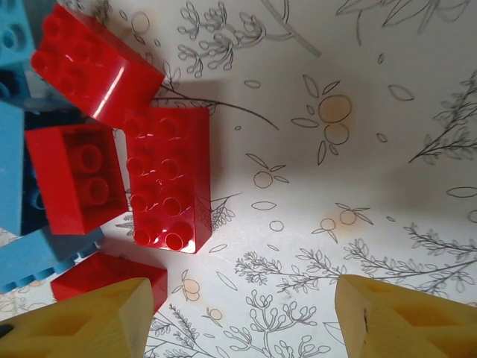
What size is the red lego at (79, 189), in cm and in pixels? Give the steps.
Actual size ~ 4.7 cm
Opposite edges: (67, 126), (88, 231)
Size in the image = sqrt((88 - 67)**2 + (231 - 126)**2) = 107 px
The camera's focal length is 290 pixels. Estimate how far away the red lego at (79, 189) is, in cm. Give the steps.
Distance from the camera = focal length * actual size / size in the image = 290 * 4.7 / 107 = 12.7 cm
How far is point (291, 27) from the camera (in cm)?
11.4
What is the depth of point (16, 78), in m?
0.151
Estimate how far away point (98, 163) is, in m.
0.139
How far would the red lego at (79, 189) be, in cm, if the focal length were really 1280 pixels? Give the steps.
Distance from the camera = focal length * actual size / size in the image = 1280 * 4.7 / 107 = 56.2 cm
